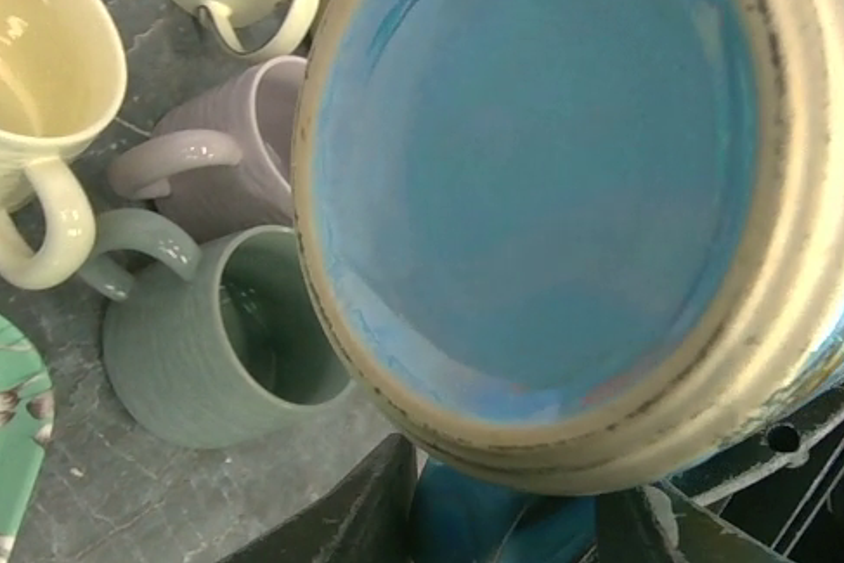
(1) Tell me whether the glossy handle seen at (35,269) needs to go down or up in the image to reach the pale mug seen at (208,165).
Solution: up
(2) Which direction, right or left, gets the glossy handle seen at (35,269) over to the pale mug seen at (208,165)?
Solution: right
